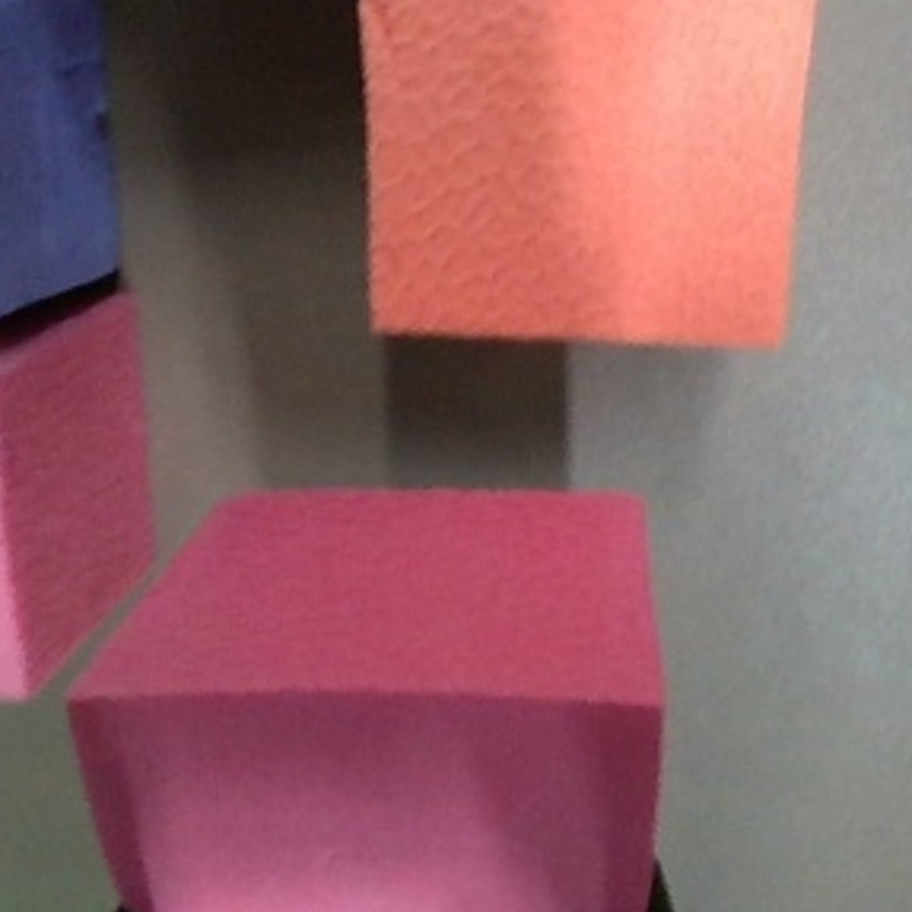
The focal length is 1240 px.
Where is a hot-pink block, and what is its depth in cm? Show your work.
Location: (370, 729)
Edges: (100, 834), (653, 834)
Size in pixels = 653 - 100 = 553 px
Real size ~ 5.6 cm
Depth = focal length * real size / size in pixels = 1240 * 5.6 / 553 = 12.6 cm
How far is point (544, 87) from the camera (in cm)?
16.2
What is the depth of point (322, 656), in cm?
12.6
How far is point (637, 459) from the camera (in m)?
0.24
